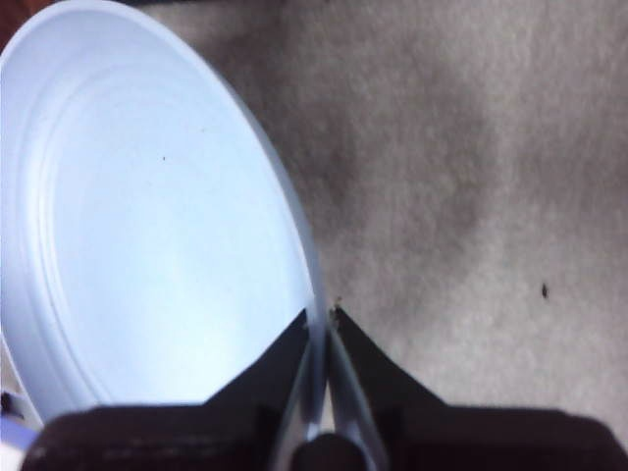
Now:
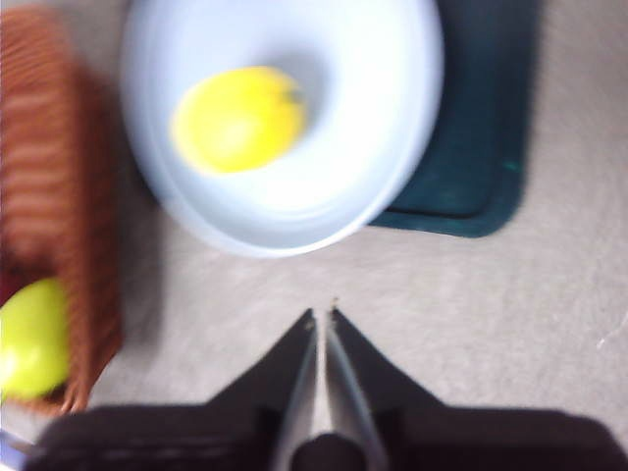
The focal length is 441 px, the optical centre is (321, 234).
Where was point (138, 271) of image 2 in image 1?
hidden
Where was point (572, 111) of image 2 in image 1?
out of view
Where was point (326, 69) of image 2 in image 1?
out of view
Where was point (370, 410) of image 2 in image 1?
on the gripper
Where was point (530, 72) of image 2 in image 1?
out of view
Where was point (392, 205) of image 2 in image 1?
out of view
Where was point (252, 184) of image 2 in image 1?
out of view
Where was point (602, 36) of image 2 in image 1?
out of view
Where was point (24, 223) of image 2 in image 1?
out of view
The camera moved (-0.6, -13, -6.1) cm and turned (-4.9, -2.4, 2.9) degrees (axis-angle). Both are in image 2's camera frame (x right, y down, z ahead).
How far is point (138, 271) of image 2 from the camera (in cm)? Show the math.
Match in image 1: hidden, so can't triangulate
Estimated depth ≈ 35.2 cm
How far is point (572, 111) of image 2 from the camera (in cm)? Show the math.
Match in image 1: out of view, so can't triangulate
Estimated depth ≈ 20.7 cm
